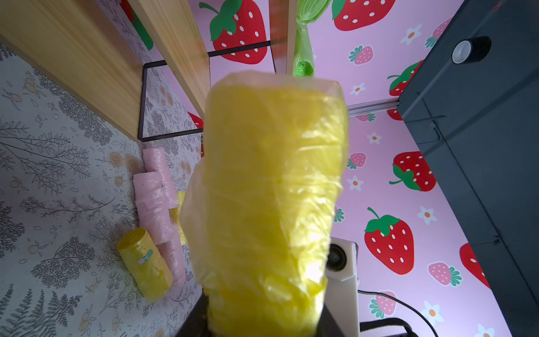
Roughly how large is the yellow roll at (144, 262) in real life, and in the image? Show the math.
True size: about 13.0 cm
Edge pixels: (127, 233), (164, 295)
Size in pixels = sqrt((164 - 127)^2 + (295 - 233)^2) = 72 px
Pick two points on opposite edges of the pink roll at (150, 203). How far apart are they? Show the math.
True size: about 13.7 cm
Edge pixels: (142, 173), (162, 243)
Size in pixels = sqrt((162 - 142)^2 + (243 - 173)^2) = 73 px
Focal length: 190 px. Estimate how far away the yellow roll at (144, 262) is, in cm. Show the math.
Distance = focal length * true size / size in pixels = 190 * 13.0 / 72 = 34.3 cm
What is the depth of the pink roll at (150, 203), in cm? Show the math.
Distance = focal length * true size / size in pixels = 190 * 13.7 / 73 = 35.7 cm
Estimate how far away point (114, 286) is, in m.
0.309
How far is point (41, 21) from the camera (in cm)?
25.4
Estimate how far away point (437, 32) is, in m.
0.609
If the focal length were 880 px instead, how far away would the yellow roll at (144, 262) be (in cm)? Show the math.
Distance = focal length * true size / size in pixels = 880 * 13.0 / 72 = 158.9 cm
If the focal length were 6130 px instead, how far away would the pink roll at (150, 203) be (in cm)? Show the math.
Distance = focal length * true size / size in pixels = 6130 * 13.7 / 73 = 1150.4 cm
